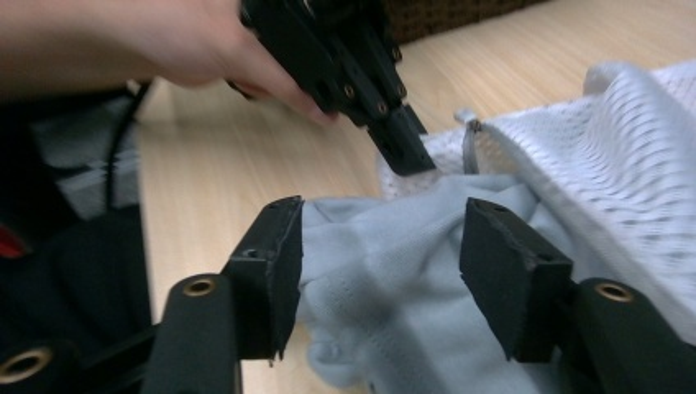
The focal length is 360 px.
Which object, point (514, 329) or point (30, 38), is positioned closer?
point (514, 329)

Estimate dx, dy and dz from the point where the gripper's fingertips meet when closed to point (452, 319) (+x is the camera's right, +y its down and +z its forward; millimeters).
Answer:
(37, 47, 43)

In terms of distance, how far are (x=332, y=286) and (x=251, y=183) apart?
5.24 inches

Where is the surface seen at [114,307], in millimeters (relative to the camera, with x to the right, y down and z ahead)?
(-191, 91, 289)

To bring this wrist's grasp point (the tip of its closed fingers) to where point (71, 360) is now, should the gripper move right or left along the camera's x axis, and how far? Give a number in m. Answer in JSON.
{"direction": "left", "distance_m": 0.053}

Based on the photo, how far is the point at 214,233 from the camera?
0.24 metres

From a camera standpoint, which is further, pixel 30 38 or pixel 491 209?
pixel 30 38

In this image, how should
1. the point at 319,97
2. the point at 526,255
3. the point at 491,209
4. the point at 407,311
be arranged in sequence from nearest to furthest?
the point at 526,255 → the point at 491,209 → the point at 407,311 → the point at 319,97

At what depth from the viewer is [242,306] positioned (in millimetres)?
71

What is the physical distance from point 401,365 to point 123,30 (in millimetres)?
232

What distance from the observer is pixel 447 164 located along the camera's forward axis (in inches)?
8.01

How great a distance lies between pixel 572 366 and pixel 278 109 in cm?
28.2

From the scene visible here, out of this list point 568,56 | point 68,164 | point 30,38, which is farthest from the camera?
point 68,164

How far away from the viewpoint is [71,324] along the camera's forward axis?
281 millimetres

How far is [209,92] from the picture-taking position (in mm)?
329

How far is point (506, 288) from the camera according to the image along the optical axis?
0.08 meters

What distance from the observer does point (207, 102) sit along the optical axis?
0.32 metres

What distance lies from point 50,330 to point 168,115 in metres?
0.20

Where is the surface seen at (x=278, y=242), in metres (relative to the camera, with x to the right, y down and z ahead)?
(-0.015, 0.010, 0.077)

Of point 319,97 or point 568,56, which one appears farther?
point 568,56

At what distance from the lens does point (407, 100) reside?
0.30 metres

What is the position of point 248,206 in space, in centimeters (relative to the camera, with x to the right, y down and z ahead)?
(-6.9, 0.6, 24.9)

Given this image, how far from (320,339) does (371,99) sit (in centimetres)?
12.2

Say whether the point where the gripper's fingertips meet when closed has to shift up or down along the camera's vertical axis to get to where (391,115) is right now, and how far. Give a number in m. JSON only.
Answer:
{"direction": "up", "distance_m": 0.051}

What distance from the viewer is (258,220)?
8.7cm

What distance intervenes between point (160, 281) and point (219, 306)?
18.9cm

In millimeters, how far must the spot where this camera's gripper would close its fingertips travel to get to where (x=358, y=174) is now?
145
